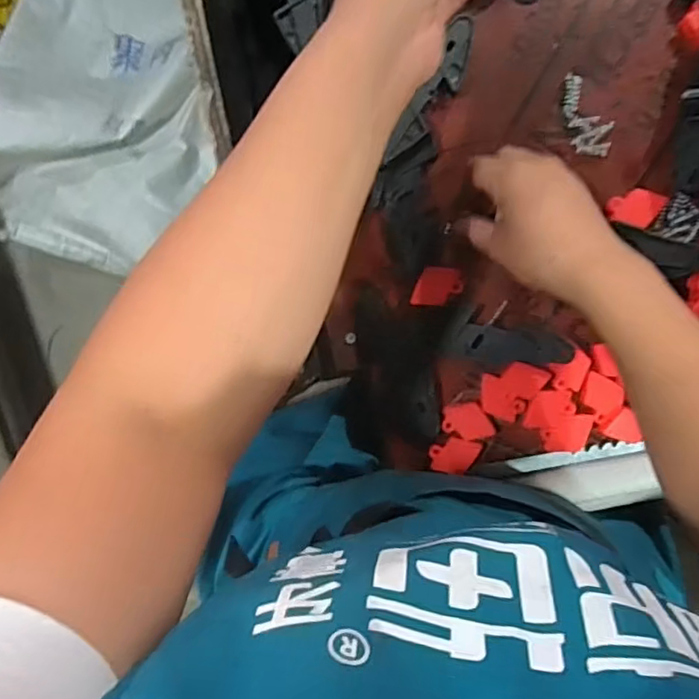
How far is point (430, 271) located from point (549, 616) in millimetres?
303

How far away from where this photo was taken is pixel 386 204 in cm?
46.4

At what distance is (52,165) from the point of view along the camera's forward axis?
1.157m

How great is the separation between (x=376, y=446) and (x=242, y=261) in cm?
26.0

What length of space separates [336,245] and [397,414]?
0.696 feet

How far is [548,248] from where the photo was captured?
1.150 ft

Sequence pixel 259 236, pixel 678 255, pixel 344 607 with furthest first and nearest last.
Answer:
pixel 678 255 → pixel 259 236 → pixel 344 607

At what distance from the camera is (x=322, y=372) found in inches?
19.33

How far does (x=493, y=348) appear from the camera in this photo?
17.98 inches

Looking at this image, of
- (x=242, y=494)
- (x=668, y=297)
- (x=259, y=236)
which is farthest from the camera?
(x=242, y=494)

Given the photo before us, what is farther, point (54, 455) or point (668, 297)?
point (668, 297)

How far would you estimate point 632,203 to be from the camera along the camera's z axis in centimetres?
44.3

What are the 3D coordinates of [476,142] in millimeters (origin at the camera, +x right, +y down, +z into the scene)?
(99, -160, 462)

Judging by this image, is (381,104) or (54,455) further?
(381,104)

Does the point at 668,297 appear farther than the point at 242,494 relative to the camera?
No

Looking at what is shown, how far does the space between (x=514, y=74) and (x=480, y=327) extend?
0.636 feet

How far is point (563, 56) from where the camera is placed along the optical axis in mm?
452

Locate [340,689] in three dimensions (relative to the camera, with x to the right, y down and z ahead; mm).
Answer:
(-3, 101, 166)

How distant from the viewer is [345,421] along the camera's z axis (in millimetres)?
517

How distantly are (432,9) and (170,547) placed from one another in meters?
0.272

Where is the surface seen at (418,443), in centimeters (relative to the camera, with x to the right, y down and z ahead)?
(5.7, 7.7, 46.8)

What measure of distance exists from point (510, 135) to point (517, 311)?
0.135 m

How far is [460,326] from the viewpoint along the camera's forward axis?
0.457 meters
